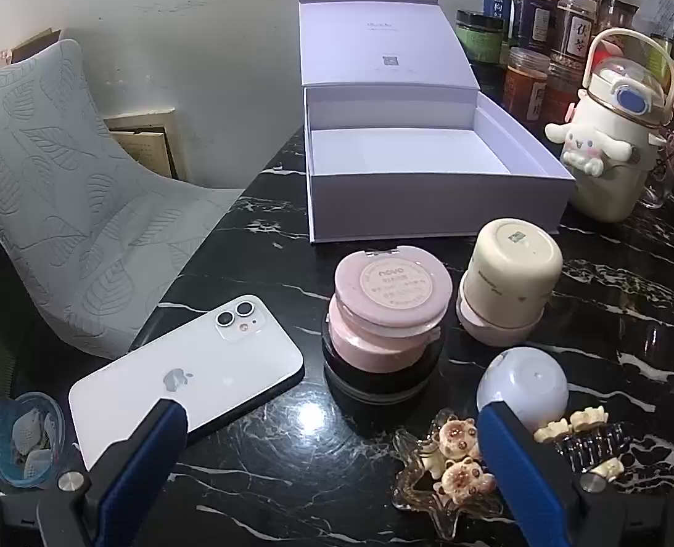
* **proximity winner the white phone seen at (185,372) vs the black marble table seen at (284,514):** The black marble table.
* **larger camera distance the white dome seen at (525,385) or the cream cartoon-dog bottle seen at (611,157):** The cream cartoon-dog bottle.
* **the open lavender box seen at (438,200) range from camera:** 276 millimetres.
